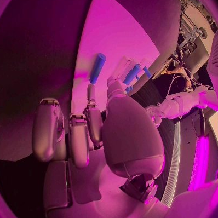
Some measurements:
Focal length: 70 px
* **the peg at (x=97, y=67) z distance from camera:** 11.1 cm
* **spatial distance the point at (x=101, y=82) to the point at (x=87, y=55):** 8.9 cm
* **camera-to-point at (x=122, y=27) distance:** 8.8 cm
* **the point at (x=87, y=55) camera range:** 9.7 cm
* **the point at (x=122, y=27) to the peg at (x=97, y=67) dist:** 6.9 cm
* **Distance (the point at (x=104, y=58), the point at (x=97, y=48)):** 1.8 cm
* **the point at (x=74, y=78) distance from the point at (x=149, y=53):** 25.8 cm
